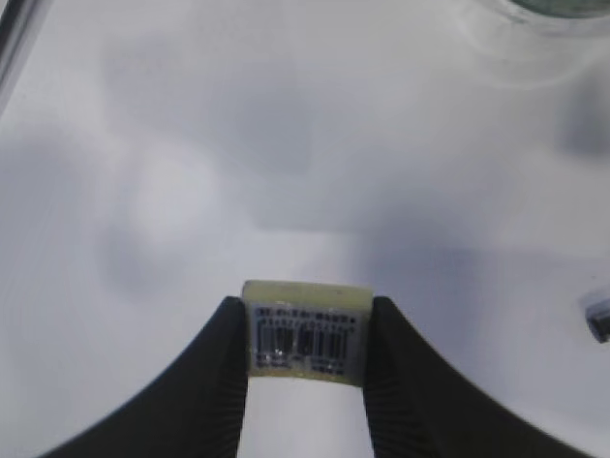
Tell me the distance from the viewpoint to the eraser seen at 306,330. Report lengths in cm. Roughly is fine. Say it as you would aloud. -> eleven centimetres
So is the point at 563,221 further from the camera than 40 centimetres, would you say? Answer yes or no. -> no
the depth at the point at 29,64 in cm? Roughly is fine. Say it as you would aloud. -> sixteen centimetres
I'm trying to figure out how much farther back the point at 45,340 is than the point at 514,246. Any idea in cm? Roughly is fine. Say it as you would aloud. -> three centimetres
